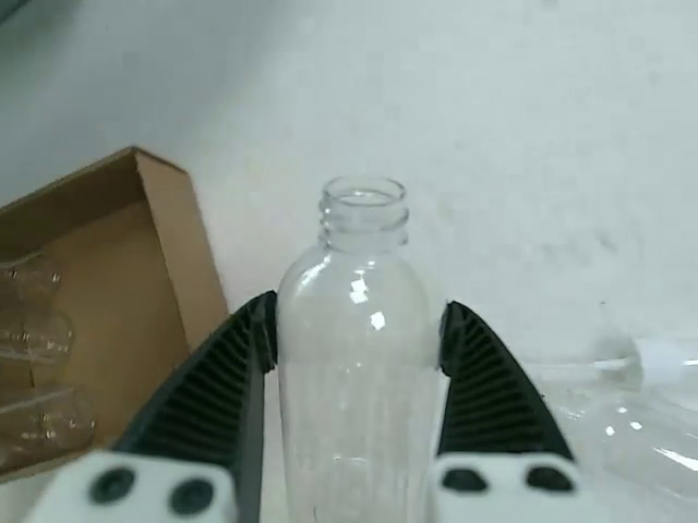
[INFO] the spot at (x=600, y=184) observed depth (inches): 10.2
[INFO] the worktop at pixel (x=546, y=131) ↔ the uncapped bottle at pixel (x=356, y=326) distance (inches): 7.6
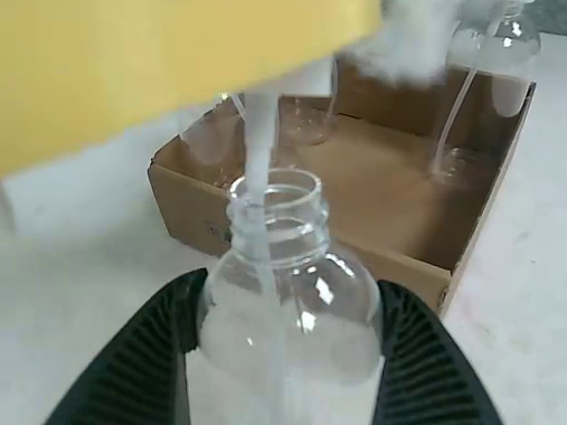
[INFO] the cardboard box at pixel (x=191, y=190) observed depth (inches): 10.0
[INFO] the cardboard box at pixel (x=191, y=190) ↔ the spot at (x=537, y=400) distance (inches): 7.4
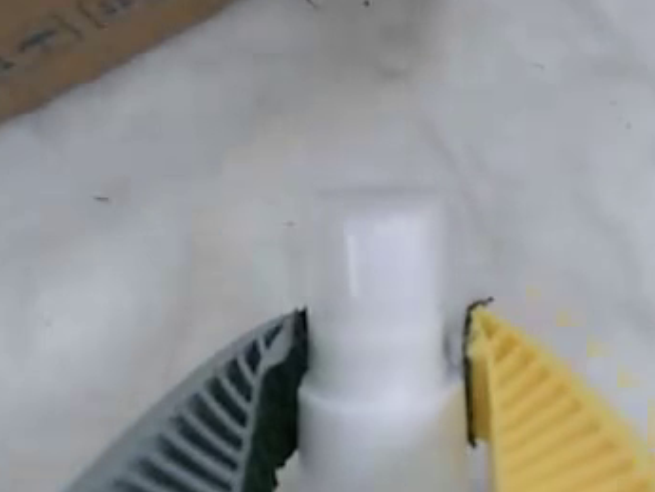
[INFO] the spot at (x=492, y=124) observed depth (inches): 6.9
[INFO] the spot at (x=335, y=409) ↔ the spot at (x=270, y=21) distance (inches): 3.9
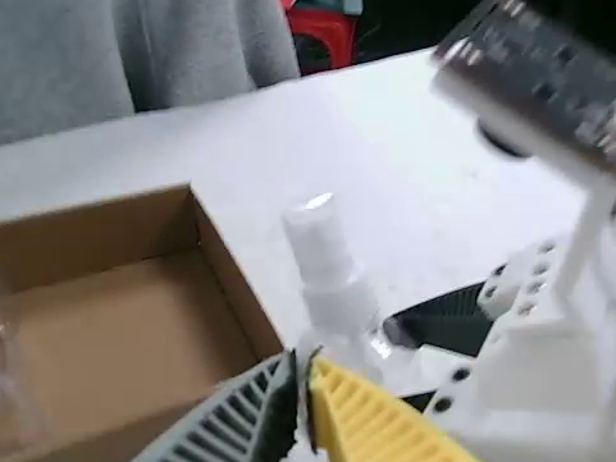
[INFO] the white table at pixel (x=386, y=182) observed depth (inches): 16.8
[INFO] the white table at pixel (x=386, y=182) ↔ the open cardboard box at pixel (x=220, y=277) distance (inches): 5.7
